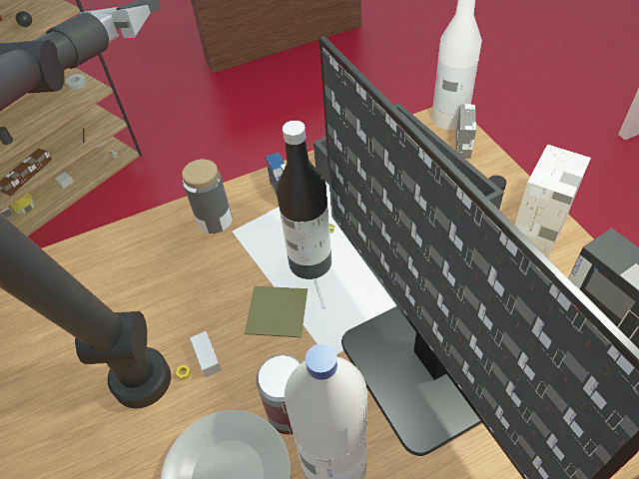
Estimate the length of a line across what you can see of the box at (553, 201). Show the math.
Actual span ≈ 6.9 cm
Opposite edges: (525, 190), (569, 208)
Span in the image = sqrt((569 - 525)^2 + (208 - 190)^2) = 48 px
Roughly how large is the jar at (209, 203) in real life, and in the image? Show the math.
Actual span ≈ 14.0 cm
Opposite edges: (195, 161), (219, 232)
Span in the image = sqrt((219 - 195)^2 + (232 - 161)^2) = 75 px
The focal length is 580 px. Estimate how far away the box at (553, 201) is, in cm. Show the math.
Distance = focal length * actual span / span in the image = 580 * 6.9 / 48 = 83.4 cm
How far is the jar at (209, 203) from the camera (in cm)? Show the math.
Distance = focal length * actual span / span in the image = 580 * 14.0 / 75 = 108.3 cm
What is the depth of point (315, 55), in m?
2.629
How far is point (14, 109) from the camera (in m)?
1.995
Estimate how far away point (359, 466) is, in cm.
71.0
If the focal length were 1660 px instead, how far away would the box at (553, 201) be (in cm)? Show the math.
Distance = focal length * actual span / span in the image = 1660 * 6.9 / 48 = 238.6 cm
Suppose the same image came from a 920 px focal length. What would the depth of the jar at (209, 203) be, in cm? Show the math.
Distance = focal length * actual span / span in the image = 920 * 14.0 / 75 = 171.7 cm
